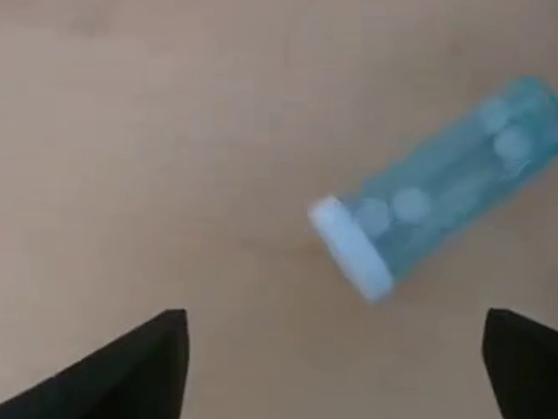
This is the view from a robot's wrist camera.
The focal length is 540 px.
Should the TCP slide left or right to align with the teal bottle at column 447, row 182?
right
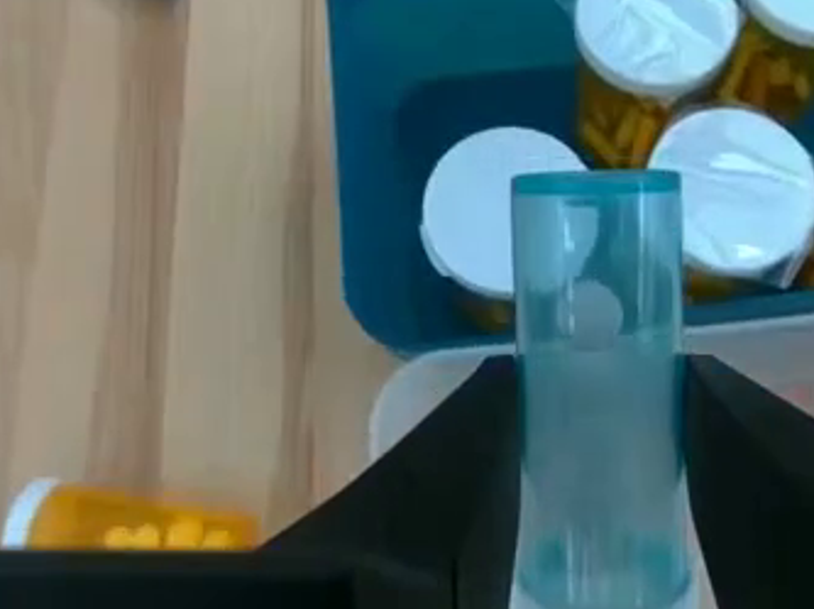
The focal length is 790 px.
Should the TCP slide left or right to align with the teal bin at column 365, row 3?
left
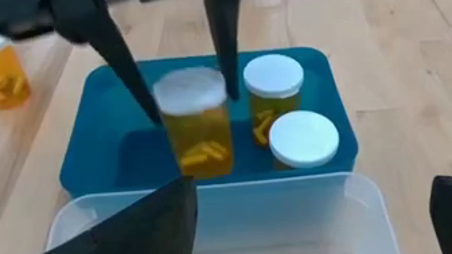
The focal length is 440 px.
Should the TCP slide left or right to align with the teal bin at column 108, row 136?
left
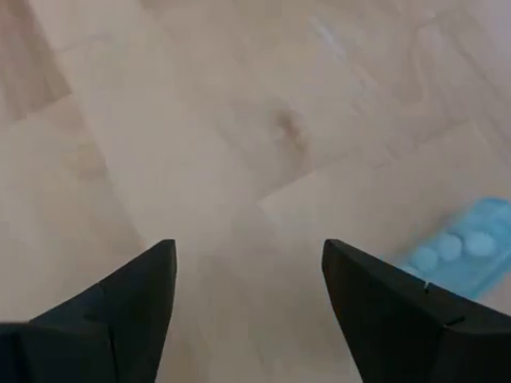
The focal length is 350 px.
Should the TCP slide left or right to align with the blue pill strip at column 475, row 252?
right
